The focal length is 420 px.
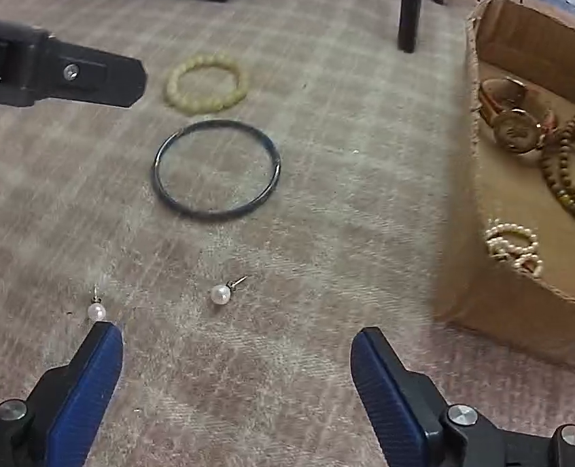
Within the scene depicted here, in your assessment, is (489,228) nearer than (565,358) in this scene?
No

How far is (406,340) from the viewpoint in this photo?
17.9 cm

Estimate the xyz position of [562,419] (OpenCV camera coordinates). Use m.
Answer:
(0.138, 0.091, 0.158)

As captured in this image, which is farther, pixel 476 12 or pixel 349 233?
pixel 476 12

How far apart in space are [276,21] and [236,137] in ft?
0.499

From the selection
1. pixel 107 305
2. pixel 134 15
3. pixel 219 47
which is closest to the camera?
pixel 107 305

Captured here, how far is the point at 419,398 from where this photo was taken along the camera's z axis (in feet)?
0.272

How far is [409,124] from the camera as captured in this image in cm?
25.8

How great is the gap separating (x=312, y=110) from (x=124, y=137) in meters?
0.119

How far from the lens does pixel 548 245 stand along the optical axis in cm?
20.6

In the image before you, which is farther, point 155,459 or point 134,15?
point 134,15

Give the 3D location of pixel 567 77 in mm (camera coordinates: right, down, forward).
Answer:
(245, -128, 281)

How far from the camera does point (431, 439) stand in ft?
0.232

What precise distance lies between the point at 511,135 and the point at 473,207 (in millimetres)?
130

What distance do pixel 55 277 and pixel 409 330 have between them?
17.0 centimetres

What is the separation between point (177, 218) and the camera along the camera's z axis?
0.676 ft

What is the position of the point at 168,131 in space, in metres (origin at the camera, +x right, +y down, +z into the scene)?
(-0.071, -0.062, 0.240)

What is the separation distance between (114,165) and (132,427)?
0.145 metres

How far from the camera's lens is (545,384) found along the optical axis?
168 mm

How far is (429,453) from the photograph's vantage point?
0.224ft

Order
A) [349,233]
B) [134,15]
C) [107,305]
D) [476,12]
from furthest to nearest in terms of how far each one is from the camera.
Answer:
1. [134,15]
2. [476,12]
3. [349,233]
4. [107,305]

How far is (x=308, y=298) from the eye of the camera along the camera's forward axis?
0.187 metres

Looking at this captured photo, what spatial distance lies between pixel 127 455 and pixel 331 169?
0.577 feet
